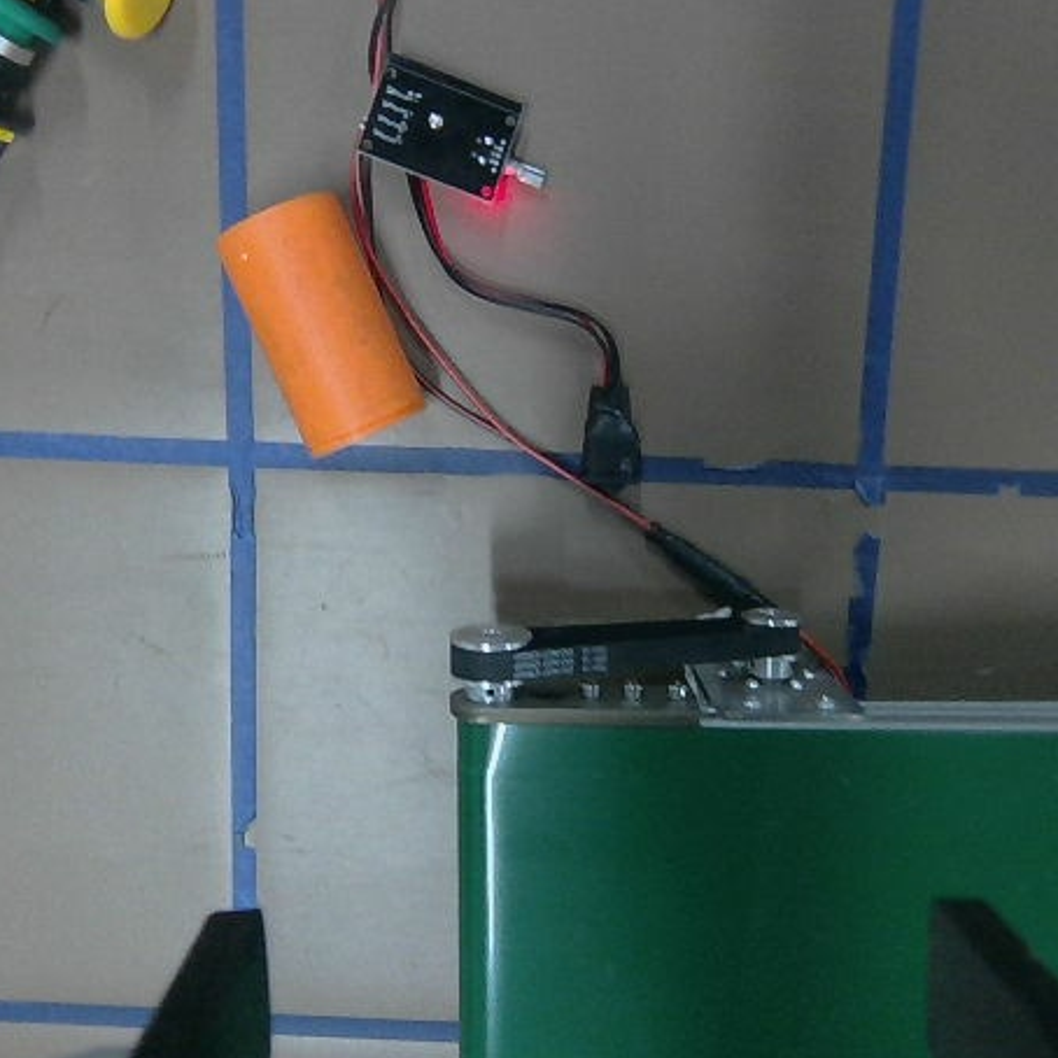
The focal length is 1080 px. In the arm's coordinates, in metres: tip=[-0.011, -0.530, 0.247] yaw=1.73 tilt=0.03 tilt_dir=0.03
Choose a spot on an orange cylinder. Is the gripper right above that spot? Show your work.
Orange cylinder: at (304, 285)
Where the gripper would land: (544, 589)
Gap right in the image ~ -0.079 m
Gap up in the image ~ 0.114 m
Image right, in the arm's axes = (cos(yaw), sin(yaw)) = (cos(1.73), sin(1.73)) = (-0.159, 0.987)
Image up, in the arm's axes = (-sin(yaw), cos(yaw)) = (-0.987, -0.159)
Move = gap right * image right + gap up * image up = -0.079 * (-0.159, 0.987) + 0.114 * (-0.987, -0.159) = (-0.100, -0.096) m
New position = tip + move = (-0.011, -0.530) + (-0.100, -0.096) = (-0.111, -0.626) m
Length of the move = sqrt((-0.100)**2 + (-0.096)**2) = 0.139 m
Lined up (within 0.02 m)? 0.139 >= 0.02, so no
